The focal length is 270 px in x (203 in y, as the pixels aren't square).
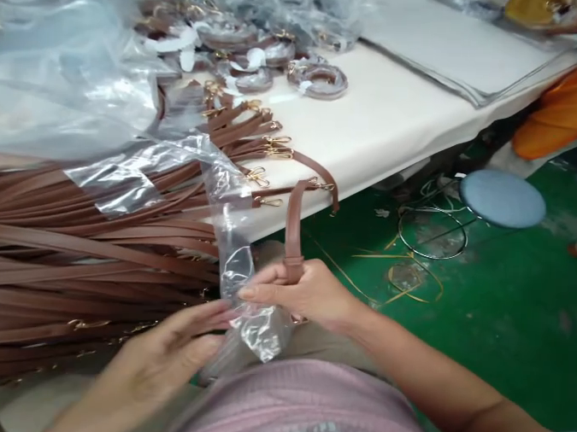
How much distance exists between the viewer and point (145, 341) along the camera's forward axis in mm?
233

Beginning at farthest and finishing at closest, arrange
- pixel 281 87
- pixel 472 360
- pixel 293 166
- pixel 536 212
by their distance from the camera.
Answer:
pixel 472 360 > pixel 536 212 > pixel 281 87 > pixel 293 166

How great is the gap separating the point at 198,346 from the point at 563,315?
1587 mm

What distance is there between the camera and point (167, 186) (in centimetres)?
31.8

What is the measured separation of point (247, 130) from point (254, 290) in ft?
0.959

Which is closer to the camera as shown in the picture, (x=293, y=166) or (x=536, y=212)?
(x=293, y=166)

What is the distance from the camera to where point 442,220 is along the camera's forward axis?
1.208 metres

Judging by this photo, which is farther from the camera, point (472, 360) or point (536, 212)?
point (472, 360)

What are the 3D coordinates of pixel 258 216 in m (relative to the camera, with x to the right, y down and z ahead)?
(-0.039, 0.002, 0.390)

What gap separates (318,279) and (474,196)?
2.433ft

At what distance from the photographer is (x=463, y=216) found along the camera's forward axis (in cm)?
122.4

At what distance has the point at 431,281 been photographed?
3.471 ft

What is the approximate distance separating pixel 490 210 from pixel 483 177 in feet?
0.545

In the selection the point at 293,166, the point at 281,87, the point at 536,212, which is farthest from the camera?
the point at 536,212

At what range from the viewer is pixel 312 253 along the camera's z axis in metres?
1.115

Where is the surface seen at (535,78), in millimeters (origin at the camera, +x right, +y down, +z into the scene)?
(627, -467, 587)

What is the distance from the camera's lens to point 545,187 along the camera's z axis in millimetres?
1375

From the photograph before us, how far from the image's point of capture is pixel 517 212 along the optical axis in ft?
2.411

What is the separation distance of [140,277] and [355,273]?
0.890m

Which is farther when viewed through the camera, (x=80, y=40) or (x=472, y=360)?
(x=472, y=360)

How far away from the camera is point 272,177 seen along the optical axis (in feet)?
1.263

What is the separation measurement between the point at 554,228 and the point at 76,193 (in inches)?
76.52

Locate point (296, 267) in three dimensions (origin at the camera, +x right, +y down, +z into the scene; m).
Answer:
(0.009, 0.069, 0.271)
